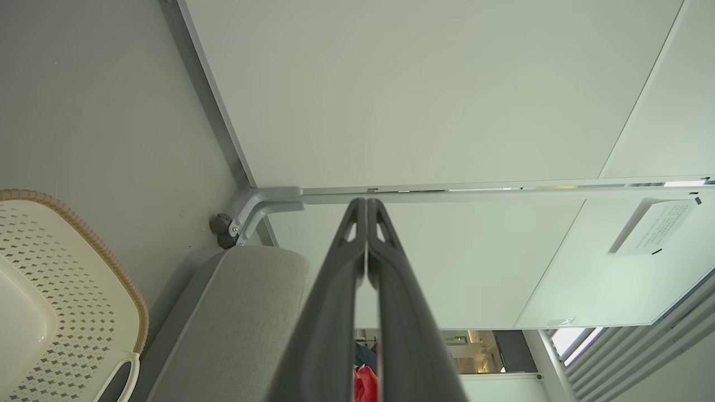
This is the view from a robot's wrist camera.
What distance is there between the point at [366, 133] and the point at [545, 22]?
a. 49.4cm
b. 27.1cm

a

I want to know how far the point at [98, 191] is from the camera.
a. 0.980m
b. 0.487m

b

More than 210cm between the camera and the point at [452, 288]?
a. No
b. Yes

a

